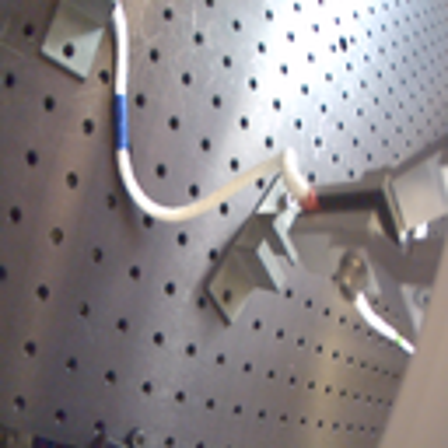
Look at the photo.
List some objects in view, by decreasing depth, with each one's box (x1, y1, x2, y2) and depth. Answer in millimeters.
1. metal bracket: [210, 178, 298, 322]; 245 mm
2. metal bracket: [42, 0, 116, 80]; 183 mm

